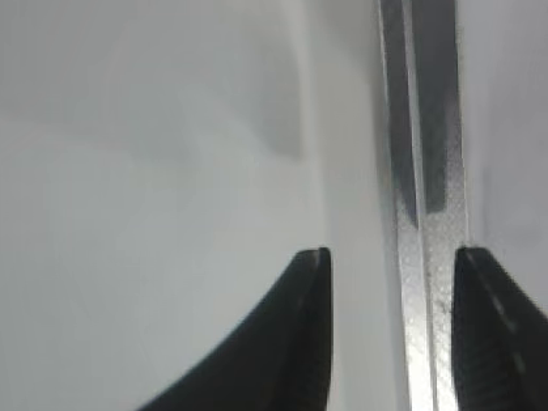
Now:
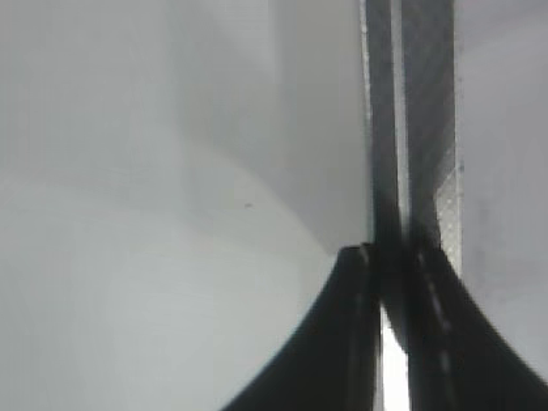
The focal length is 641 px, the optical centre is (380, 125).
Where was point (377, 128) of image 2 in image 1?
[399, 137]
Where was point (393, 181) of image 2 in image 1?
[413, 180]
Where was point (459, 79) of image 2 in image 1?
[466, 95]
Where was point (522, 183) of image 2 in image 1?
[521, 183]
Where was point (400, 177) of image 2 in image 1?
[419, 177]
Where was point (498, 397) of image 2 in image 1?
on the gripper
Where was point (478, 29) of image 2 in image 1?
[480, 55]
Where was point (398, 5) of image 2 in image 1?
[415, 36]
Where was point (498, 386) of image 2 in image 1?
on the gripper
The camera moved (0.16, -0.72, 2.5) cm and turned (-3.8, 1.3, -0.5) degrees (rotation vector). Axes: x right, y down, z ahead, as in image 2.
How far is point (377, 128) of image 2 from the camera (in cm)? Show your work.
In image 1: (399, 137)
Lens distortion: small
Corrected for the turn = (399, 137) rotated by (3.8, -1.3, 0.5) degrees = (385, 95)
Parallax in y = 95 - 128 = -33 px
Pixels from centre = 95 - 125 = -30 px
Depth = (focal length × move down - pixels from centre × move ahead) / parallax = (641 × (-0.72) - (-30) × 2.5) / (-33) = (-461.52 - (-75)) / (-33) = -386.52 / (-33) = 11.7 cm
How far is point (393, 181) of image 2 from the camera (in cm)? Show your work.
In image 1: (413, 180)
Lens distortion: small
Corrected for the turn = (413, 180) rotated by (3.8, -1.3, 0.5) degrees = (398, 138)
Parallax in y = 138 - 181 = -43 px
Pixels from centre = 138 - 125 = 13 px
Depth = (focal length × move down - pixels from centre × move ahead) / parallax = (641 × (-0.72) - 13 × 2.5) / (-43) = (-461.52 - 32.5) / (-43) = -494.02 / (-43) = 11.5 cm
